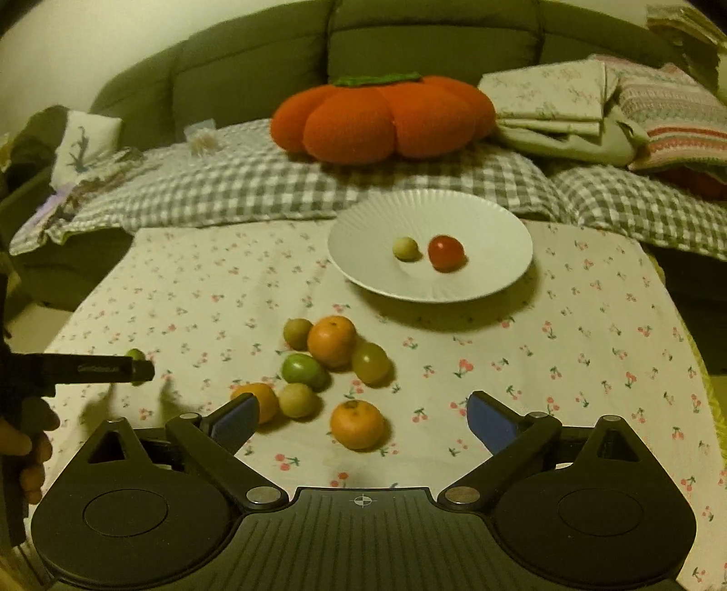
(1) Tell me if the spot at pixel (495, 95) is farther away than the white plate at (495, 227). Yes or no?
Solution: yes
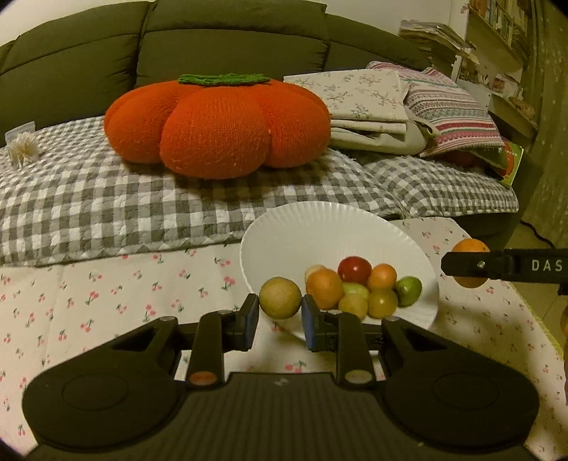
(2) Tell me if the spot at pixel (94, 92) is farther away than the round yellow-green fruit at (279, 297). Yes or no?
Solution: yes
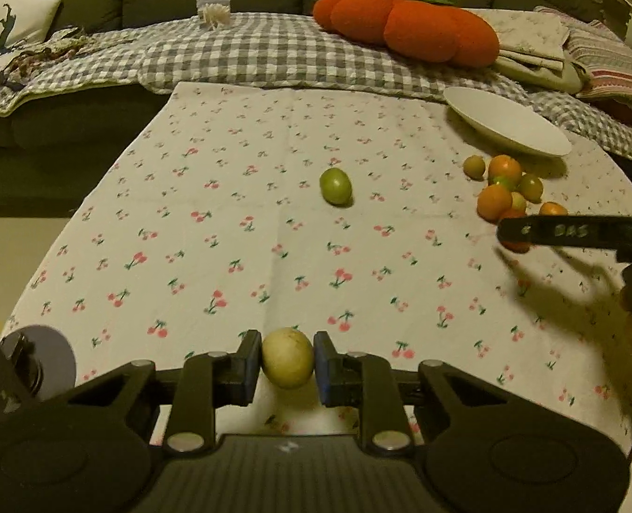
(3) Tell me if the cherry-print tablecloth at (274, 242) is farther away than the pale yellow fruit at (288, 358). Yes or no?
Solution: yes
